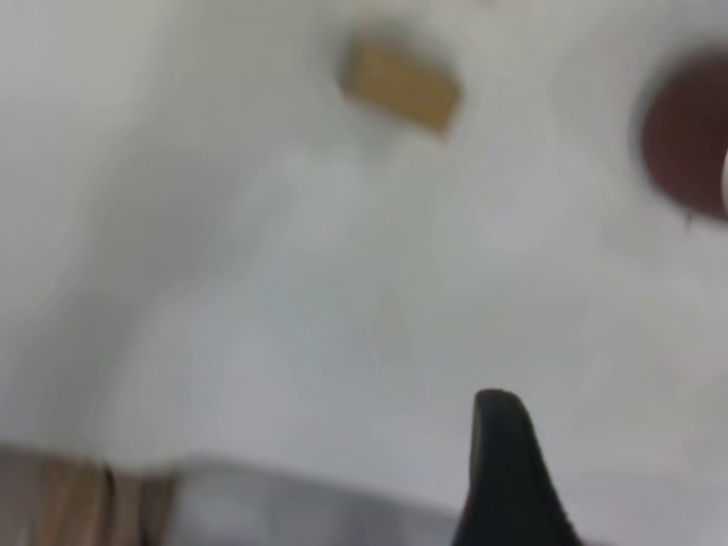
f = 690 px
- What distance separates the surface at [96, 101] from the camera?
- 38.5 cm
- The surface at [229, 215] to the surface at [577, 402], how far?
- 27.2 cm
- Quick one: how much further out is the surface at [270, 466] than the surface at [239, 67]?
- 9.5 cm
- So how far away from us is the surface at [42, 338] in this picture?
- 43.1 cm
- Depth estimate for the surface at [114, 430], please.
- 45.9 cm
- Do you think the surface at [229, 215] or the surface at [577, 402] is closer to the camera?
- the surface at [229, 215]
